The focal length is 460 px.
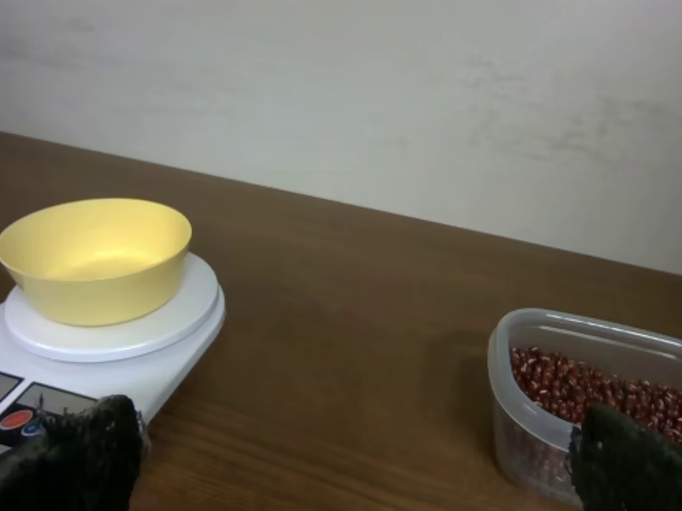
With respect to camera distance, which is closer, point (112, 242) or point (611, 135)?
point (112, 242)

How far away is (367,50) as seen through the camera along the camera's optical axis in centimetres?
54.9

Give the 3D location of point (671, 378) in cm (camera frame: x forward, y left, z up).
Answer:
(30.6, -22.9, -8.5)

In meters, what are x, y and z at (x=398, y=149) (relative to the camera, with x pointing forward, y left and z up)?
(0.592, -0.075, 0.137)

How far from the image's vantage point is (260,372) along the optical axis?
34.6 cm

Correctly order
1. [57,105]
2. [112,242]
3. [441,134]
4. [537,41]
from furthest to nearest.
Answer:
[57,105] > [441,134] > [537,41] > [112,242]

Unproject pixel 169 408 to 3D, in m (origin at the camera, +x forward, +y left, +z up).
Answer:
(0.308, 0.112, -0.101)

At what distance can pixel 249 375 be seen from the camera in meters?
0.341

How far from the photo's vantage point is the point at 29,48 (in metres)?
0.666

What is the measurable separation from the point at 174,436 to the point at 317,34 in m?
0.469

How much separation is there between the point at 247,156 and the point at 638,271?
538 mm

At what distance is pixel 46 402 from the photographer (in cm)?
27.7

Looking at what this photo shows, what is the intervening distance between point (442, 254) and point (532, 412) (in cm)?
32.0

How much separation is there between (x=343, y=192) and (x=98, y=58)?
1.258ft

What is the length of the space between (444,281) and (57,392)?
353 millimetres

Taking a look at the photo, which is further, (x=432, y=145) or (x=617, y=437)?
(x=432, y=145)

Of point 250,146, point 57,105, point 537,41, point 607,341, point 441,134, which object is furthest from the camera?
point 57,105

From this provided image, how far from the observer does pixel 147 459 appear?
0.275 meters

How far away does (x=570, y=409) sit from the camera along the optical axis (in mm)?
276

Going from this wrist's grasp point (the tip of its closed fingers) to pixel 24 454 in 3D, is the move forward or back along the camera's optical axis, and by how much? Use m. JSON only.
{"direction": "back", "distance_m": 0.026}

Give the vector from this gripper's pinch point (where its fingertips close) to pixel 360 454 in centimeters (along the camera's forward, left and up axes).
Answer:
(19.6, -0.8, -9.2)

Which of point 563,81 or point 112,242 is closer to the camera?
point 112,242

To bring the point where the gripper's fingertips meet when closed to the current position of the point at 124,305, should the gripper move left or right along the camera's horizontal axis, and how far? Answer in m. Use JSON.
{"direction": "left", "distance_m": 0.143}

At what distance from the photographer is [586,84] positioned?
1.649 feet

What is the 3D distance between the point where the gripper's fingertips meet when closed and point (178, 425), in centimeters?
24.1

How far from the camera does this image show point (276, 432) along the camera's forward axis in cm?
30.0

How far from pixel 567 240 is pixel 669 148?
0.505 ft
